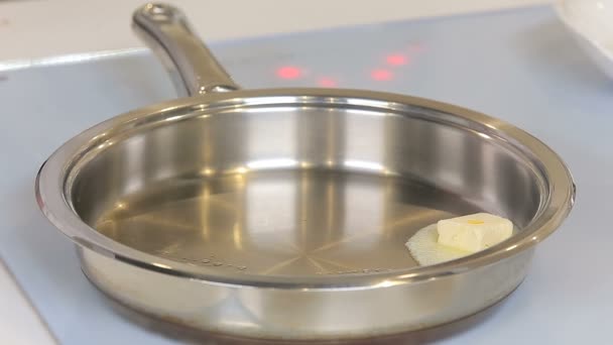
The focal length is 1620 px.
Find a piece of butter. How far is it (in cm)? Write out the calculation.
Location: (474, 231)
Edges: (439, 234), (512, 228)
Size in the image = √((512 - 439)² + (234 - 228)²) = 73 px
True size ≈ 3.6 cm
Distance from the camera = focal length × true size / size in the image = 1620 × 3.6 / 73 = 79.9 cm
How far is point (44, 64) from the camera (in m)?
1.08
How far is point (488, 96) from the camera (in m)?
1.04
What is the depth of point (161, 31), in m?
0.99
